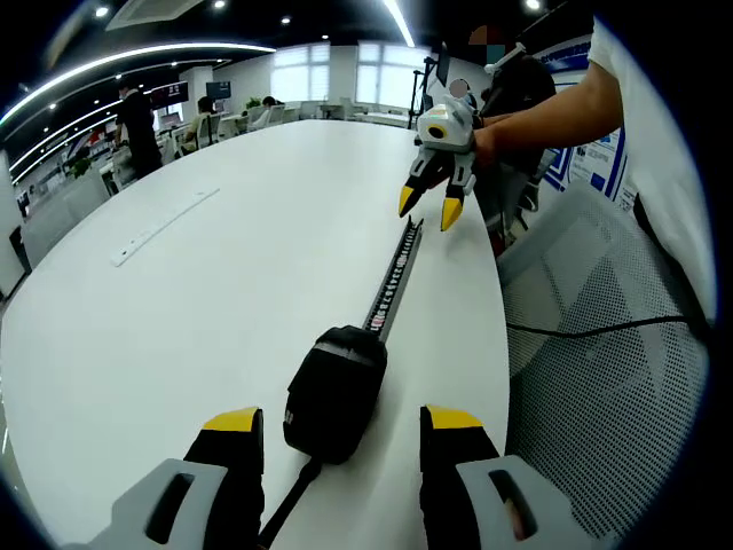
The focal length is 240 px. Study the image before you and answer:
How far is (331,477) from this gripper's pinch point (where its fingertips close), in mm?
84

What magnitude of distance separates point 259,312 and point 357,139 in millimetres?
956

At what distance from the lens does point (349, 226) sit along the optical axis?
0.365 m

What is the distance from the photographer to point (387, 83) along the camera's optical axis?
3.716 meters

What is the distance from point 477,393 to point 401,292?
0.137m

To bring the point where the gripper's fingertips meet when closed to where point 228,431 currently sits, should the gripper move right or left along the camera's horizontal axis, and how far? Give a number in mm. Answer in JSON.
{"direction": "left", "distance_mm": 54}

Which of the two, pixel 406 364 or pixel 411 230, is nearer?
pixel 406 364

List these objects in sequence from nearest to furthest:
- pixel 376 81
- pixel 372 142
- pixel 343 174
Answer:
pixel 343 174 < pixel 372 142 < pixel 376 81

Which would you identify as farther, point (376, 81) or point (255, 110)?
point (376, 81)

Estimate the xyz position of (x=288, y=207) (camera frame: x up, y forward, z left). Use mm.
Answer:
(142, 400, 116)

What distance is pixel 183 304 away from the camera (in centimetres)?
23.4

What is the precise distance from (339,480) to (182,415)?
0.467 ft

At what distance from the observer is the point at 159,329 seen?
20.5cm

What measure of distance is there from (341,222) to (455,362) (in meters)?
0.264

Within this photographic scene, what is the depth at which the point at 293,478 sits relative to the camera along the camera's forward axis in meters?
0.133

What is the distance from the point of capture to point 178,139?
7.434ft

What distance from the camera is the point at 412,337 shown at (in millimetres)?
231

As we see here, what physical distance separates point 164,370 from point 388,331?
23.2cm

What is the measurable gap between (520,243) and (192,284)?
46.9 centimetres

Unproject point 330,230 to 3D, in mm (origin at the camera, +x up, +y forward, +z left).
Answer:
(86, 354, 35)

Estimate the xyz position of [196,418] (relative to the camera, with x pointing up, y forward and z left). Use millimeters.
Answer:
(-110, 151, 134)

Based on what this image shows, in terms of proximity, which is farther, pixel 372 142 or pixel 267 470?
pixel 372 142

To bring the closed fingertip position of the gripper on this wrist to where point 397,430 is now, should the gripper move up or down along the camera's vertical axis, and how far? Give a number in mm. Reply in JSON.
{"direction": "down", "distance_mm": 54}

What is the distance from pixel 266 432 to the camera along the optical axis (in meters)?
0.156

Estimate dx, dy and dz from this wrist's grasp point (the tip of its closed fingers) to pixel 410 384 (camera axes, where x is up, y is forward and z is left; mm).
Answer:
(-25, 80, -46)

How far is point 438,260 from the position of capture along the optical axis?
0.323 metres

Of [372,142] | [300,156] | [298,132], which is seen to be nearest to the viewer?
[300,156]
